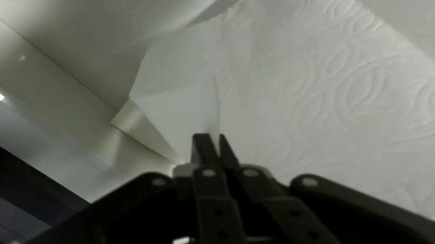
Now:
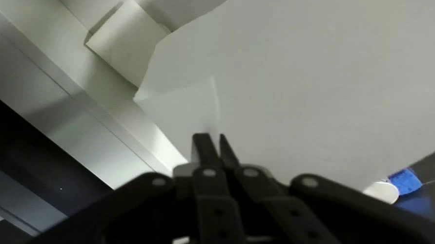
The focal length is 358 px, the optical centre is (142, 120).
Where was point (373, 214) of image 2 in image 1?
on the gripper
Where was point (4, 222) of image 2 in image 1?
out of view
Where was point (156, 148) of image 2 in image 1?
hidden
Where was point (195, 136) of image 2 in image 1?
on the gripper
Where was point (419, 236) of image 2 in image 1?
on the gripper
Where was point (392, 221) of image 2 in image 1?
on the gripper
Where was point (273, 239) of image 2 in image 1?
on the gripper
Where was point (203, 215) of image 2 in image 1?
on the gripper
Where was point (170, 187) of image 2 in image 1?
on the gripper
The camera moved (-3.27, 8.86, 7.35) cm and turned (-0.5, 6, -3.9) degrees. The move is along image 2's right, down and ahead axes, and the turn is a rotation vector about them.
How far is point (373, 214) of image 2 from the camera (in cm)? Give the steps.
Match in image 1: it moves with the camera, so can't triangulate
Depth by eye ≈ 10.4 cm
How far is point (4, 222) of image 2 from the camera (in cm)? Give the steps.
Match in image 1: out of view, so can't triangulate
Depth by eye ≈ 77.7 cm
